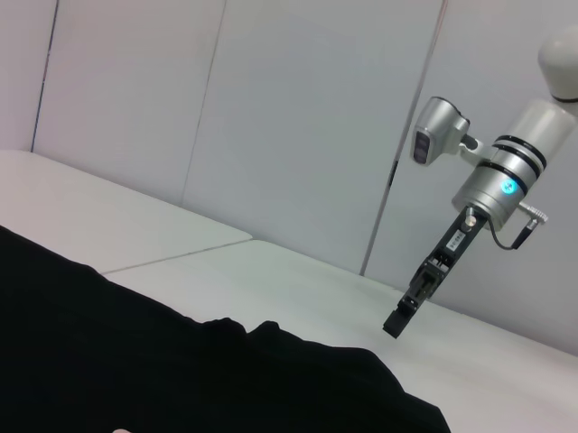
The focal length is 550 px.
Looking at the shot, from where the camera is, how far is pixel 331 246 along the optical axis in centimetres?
89.8

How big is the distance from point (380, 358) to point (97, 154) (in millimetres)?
720

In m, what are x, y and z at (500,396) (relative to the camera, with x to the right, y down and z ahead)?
(0.220, 0.179, 0.562)

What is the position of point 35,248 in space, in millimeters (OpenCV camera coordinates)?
(-274, 32, 615)

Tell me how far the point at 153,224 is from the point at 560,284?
23.66 inches

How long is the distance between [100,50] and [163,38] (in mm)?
141

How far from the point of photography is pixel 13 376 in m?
0.382

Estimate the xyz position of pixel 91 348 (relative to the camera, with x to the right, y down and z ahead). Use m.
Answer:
(-0.152, 0.103, 0.441)

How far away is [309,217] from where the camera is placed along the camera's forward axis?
35.71 inches

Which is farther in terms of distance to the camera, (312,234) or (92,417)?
(312,234)

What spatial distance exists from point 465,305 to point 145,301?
0.493m

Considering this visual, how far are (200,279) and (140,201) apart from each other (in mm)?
360

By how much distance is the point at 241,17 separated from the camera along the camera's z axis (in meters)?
0.910

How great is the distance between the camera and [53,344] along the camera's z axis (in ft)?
1.426

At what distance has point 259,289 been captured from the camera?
2.273 ft

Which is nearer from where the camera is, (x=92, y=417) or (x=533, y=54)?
(x=92, y=417)

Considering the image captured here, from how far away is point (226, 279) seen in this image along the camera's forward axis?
69.9 centimetres

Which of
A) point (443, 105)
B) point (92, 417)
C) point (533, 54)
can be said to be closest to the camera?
point (92, 417)

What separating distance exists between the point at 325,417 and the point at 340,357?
4.15 inches

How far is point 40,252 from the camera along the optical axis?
23.99 inches

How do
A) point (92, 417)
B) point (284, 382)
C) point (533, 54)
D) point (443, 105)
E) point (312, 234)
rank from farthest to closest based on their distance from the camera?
point (312, 234)
point (533, 54)
point (443, 105)
point (284, 382)
point (92, 417)

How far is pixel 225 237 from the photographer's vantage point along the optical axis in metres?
0.891

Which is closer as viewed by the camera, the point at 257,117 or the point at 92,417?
the point at 92,417
